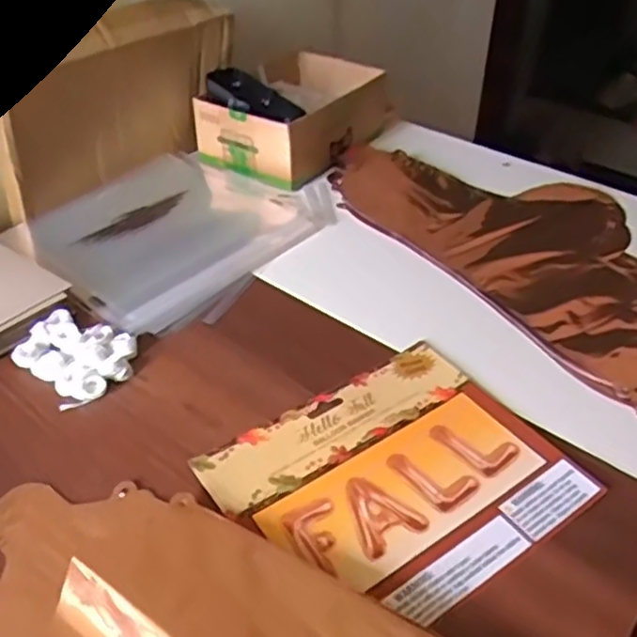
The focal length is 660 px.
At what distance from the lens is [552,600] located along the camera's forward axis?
0.35 metres

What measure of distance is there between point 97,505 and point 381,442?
6.94 inches

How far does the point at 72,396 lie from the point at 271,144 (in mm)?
314

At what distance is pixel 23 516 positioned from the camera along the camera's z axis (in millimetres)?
384

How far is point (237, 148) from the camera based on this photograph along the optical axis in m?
0.67

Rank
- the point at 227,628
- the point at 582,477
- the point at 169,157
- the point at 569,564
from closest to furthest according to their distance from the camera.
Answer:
1. the point at 227,628
2. the point at 569,564
3. the point at 582,477
4. the point at 169,157

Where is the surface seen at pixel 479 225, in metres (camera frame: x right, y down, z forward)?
(0.152, -0.088, 0.626)

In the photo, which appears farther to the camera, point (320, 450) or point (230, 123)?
point (230, 123)

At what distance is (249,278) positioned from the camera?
56.3cm

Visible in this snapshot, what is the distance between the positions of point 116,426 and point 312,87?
48.7 centimetres

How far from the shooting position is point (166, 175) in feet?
2.22

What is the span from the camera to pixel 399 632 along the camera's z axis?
0.31 meters

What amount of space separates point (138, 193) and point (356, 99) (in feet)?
0.80

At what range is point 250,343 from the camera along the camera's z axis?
505 millimetres

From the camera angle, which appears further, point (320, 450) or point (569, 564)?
point (320, 450)

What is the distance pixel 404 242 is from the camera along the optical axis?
0.59m

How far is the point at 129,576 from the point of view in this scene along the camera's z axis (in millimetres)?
339

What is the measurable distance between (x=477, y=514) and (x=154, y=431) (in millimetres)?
208

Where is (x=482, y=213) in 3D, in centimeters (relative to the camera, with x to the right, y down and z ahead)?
(15.5, -9.9, 63.0)

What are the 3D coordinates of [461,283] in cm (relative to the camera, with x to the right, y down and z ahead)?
(12.0, -2.9, 55.6)

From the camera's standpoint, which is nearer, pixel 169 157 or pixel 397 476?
pixel 397 476

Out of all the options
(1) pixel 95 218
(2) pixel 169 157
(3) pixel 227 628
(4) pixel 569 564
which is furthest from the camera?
(2) pixel 169 157

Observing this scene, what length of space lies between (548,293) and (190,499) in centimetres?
37.9
